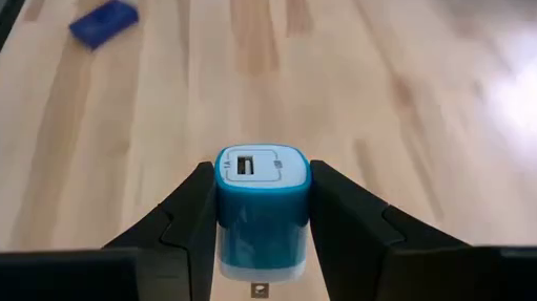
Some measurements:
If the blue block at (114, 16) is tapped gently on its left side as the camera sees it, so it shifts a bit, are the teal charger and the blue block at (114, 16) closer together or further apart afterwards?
closer together
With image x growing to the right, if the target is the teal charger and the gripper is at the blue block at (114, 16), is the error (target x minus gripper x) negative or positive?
positive
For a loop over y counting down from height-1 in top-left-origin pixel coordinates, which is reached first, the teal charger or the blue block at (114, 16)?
the teal charger
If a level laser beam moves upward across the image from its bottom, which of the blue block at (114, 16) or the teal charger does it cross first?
the teal charger
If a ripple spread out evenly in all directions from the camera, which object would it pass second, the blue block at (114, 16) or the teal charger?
the blue block
